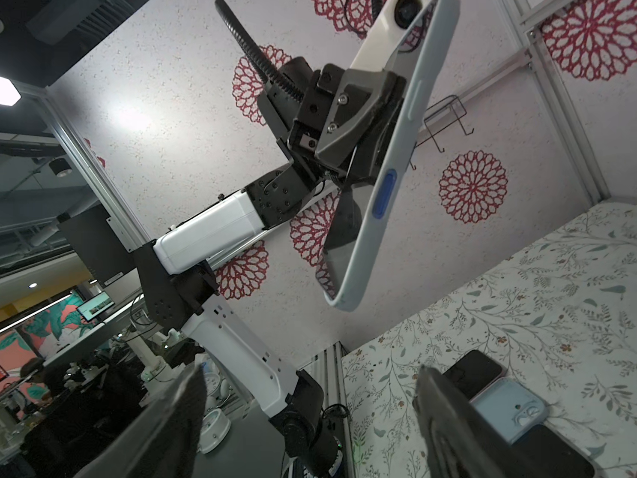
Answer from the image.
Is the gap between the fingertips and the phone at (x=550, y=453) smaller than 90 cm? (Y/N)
Y
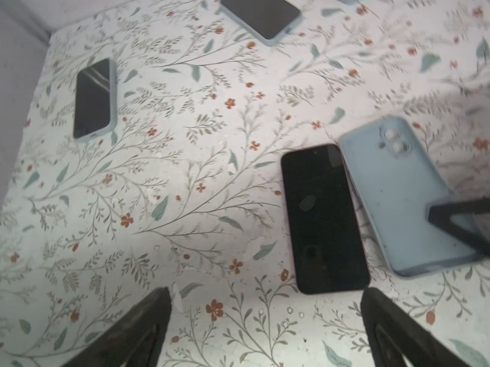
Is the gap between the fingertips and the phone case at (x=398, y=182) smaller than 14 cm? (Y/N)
N
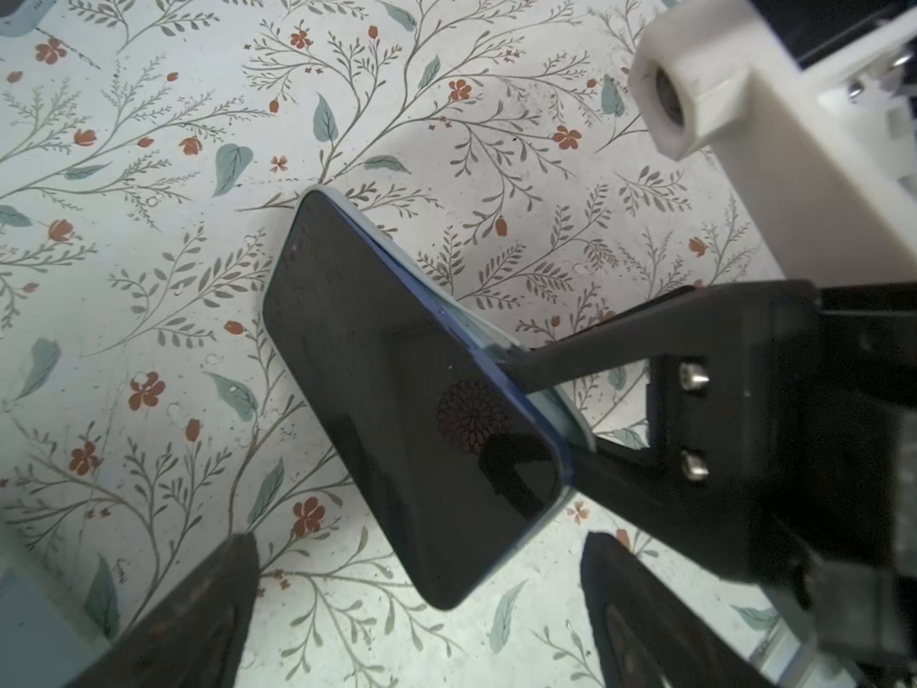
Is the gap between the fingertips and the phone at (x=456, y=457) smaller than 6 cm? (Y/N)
Y
